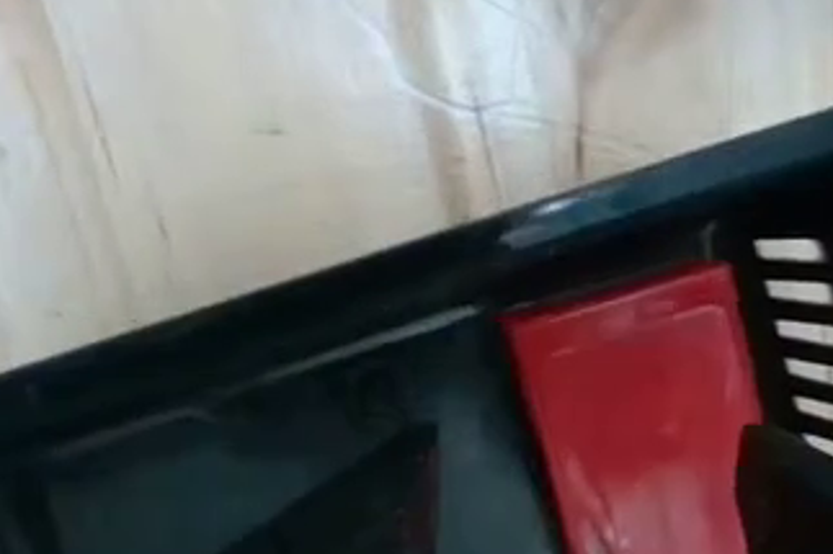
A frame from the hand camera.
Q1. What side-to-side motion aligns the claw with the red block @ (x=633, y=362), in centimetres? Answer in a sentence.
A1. Lining my fingers up with the red block takes a sideways move of 0.7 cm right.

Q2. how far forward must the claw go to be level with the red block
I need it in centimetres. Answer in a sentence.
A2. Along the tool axis, the red block sits beyond the tool tip by 1.8 cm.

